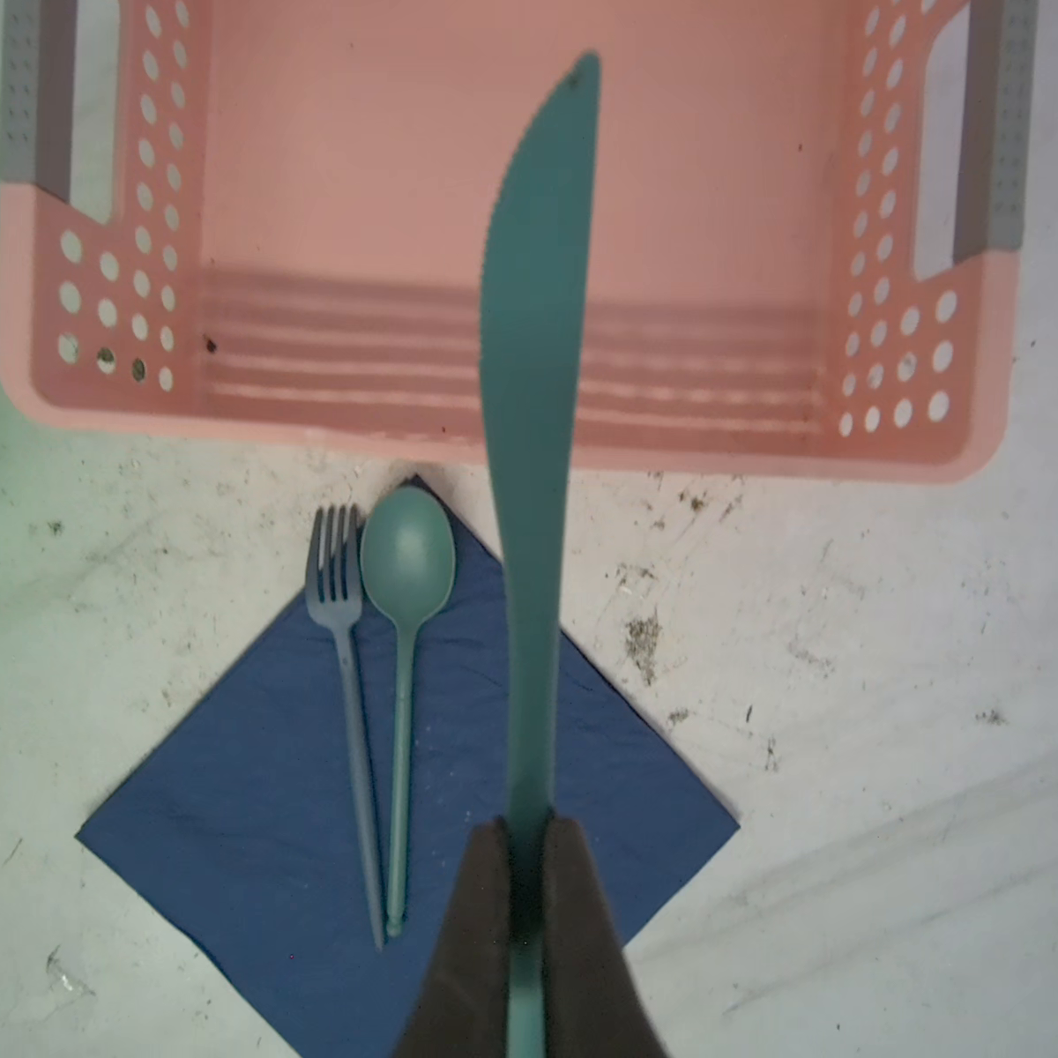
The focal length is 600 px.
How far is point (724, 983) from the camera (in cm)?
26.0
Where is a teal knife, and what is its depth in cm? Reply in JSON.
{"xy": [544, 207], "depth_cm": 7.7}
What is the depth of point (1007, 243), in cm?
17.4
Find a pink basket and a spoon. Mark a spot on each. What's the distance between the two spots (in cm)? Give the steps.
Pink basket: at (262, 306), depth ~ 25.1 cm
Spoon: at (409, 534), depth ~ 24.0 cm
Gap across the image ~ 11.0 cm
Depth gap = 25.1 - 24.0 = 1.1 cm
Straight-line distance = sqrt(gap across the image**2 + depth gap**2) = sqrt(11.0**2 + 1.1**2) = 11.1 cm
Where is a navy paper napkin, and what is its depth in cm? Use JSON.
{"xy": [221, 831], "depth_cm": 25.5}
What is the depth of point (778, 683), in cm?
25.9
